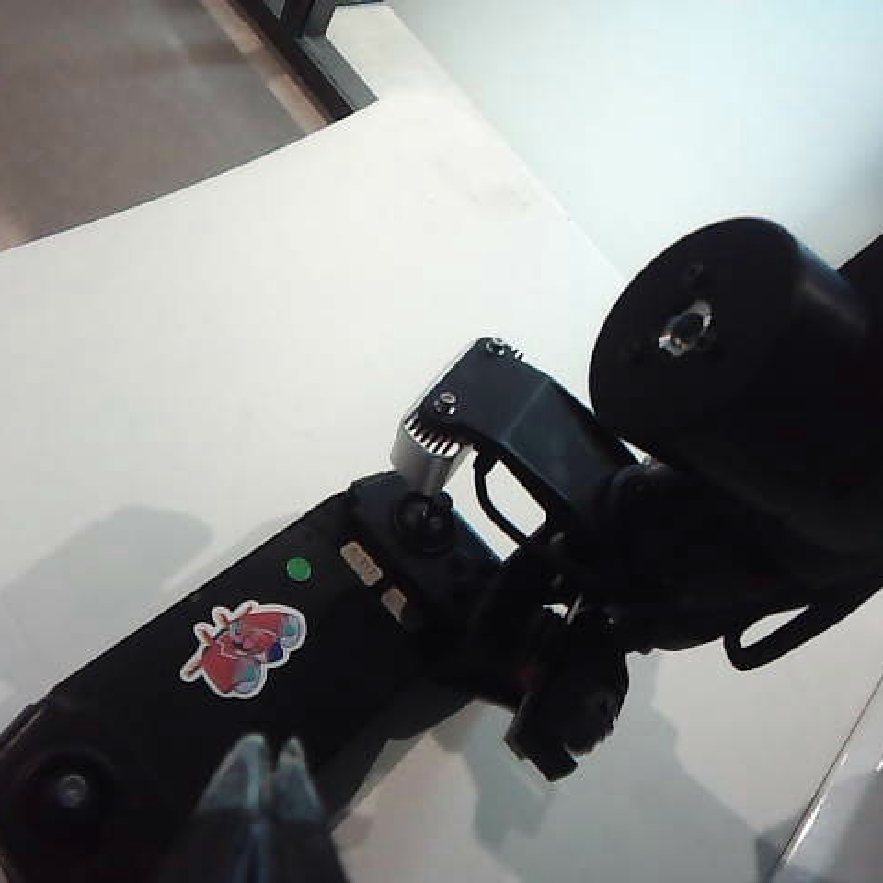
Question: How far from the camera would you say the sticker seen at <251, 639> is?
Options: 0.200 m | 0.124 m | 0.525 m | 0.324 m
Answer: 0.324 m

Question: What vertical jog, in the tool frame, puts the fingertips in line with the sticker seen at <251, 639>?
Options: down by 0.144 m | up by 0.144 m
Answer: down by 0.144 m

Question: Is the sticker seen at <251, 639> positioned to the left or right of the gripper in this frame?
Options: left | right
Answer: left

